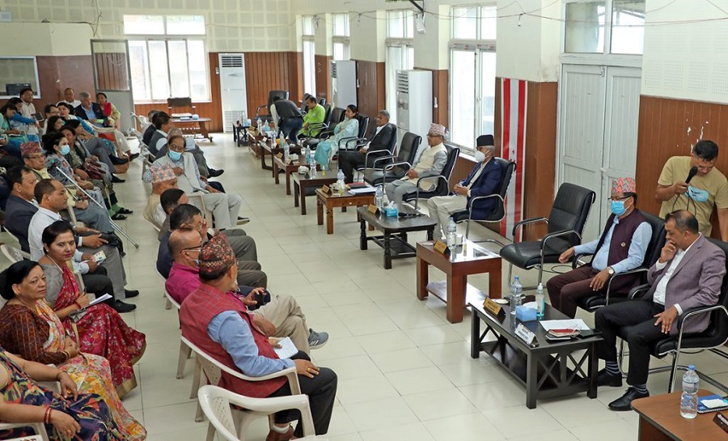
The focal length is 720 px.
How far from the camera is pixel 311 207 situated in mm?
9398

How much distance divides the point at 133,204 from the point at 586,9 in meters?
6.38

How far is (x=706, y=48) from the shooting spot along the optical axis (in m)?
4.73

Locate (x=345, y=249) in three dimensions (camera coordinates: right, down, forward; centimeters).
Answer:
(-19, 30, 746)

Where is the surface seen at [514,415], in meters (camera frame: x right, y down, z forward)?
(0.85, 1.10, 4.05)

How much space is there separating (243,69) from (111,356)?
44.5 feet

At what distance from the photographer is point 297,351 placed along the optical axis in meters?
3.81

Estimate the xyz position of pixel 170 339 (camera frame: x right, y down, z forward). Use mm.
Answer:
(-1420, 871, 5270)

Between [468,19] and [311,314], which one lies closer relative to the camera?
[311,314]

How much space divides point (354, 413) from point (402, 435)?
14.7 inches

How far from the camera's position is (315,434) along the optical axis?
3420 millimetres

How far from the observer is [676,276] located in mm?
4082

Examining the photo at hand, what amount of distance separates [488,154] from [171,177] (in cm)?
304

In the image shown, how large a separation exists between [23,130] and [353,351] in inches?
310

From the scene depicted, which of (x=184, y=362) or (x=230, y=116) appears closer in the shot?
(x=184, y=362)

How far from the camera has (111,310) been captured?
14.1ft

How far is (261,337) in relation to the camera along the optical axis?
11.3 ft

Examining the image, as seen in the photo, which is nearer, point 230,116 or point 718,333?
point 718,333

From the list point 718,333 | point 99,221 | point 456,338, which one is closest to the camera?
point 718,333

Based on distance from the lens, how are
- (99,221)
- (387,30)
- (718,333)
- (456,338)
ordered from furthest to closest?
1. (387,30)
2. (99,221)
3. (456,338)
4. (718,333)

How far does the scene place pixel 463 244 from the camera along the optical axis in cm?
581

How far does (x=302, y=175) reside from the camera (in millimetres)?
8859

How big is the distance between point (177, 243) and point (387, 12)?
26.2ft
